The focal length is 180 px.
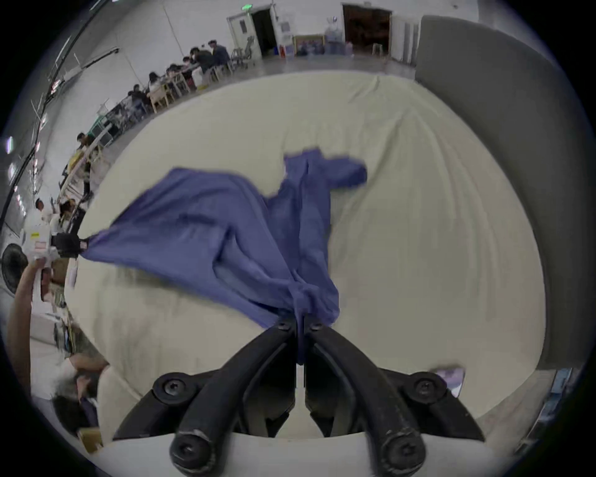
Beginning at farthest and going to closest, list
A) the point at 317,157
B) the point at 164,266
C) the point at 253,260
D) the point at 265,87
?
1. the point at 265,87
2. the point at 317,157
3. the point at 164,266
4. the point at 253,260

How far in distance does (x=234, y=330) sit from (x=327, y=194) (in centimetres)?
22.6

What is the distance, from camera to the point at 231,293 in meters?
0.229

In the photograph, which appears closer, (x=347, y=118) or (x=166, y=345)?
(x=166, y=345)

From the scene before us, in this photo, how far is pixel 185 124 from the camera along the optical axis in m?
0.571

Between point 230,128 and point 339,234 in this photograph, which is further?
point 230,128

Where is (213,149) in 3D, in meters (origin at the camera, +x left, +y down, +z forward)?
(0.231, -0.244, 0.410)

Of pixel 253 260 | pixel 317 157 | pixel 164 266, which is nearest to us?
pixel 253 260

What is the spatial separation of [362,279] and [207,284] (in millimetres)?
222

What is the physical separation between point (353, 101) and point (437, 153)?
320 mm

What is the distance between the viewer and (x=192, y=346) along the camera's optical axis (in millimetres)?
204

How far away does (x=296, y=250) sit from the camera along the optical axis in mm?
177

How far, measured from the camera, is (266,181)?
1.053 ft

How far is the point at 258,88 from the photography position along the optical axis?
63.0 cm

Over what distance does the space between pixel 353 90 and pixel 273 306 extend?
2.511 feet

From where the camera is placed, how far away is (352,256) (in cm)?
23.8

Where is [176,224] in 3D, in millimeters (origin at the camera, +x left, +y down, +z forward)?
(179, -21, 220)

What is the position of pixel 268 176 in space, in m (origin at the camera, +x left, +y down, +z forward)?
(0.058, -0.120, 0.326)

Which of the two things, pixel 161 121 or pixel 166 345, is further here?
pixel 161 121

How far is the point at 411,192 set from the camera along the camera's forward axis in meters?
0.272

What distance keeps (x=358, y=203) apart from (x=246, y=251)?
0.633ft

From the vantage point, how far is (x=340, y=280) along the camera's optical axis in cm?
22.6

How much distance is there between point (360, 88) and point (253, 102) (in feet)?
1.428
